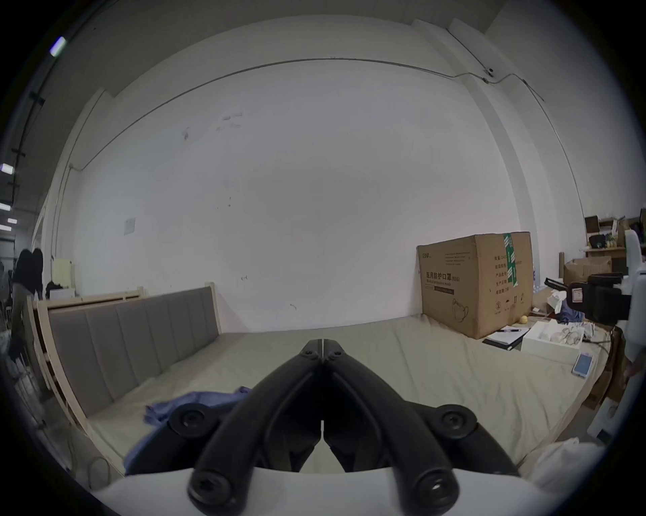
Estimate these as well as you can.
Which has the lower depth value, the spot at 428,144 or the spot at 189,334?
spot at 189,334

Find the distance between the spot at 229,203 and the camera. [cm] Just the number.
130

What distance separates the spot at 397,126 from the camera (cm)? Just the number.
134

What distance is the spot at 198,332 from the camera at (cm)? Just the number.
95

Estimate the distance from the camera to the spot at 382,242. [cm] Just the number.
130

